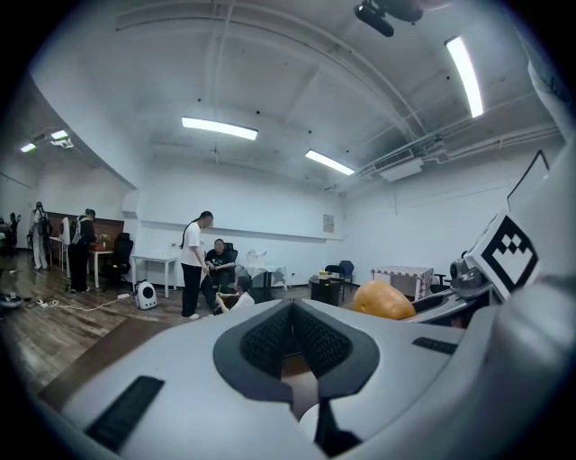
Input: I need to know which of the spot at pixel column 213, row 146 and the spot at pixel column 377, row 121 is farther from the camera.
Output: the spot at pixel column 213, row 146
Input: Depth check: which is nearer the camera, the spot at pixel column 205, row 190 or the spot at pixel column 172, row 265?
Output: the spot at pixel column 172, row 265
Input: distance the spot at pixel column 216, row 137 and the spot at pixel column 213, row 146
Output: 0.27 meters
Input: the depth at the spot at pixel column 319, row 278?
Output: 2.59 meters
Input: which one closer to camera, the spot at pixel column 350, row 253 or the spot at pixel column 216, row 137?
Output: the spot at pixel column 216, row 137
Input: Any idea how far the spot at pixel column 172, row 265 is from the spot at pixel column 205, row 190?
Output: 2.03 meters
